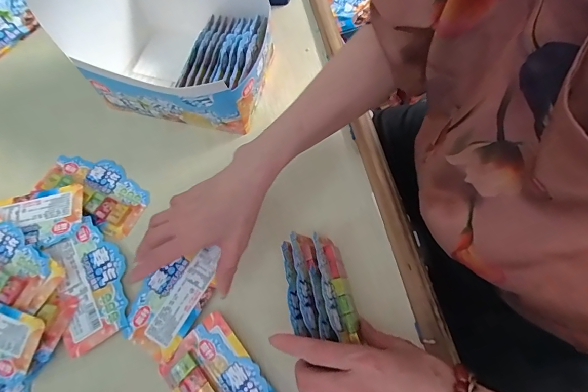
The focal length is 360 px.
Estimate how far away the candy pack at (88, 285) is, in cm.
39.6
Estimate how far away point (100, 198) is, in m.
0.447
